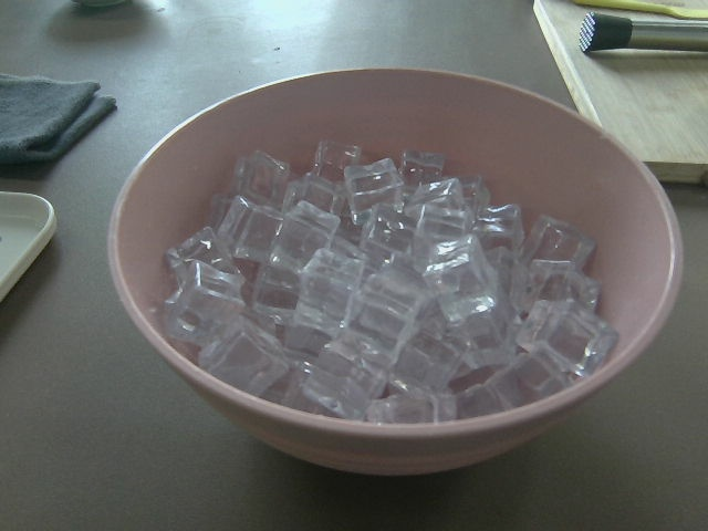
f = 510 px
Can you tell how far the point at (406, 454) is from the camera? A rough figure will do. 13cm.
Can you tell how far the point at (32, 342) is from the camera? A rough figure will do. 26cm.
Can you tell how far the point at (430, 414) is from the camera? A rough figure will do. 16cm.
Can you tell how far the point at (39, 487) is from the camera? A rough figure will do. 21cm.
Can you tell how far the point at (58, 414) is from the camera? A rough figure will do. 23cm.
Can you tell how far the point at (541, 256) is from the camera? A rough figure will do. 22cm.
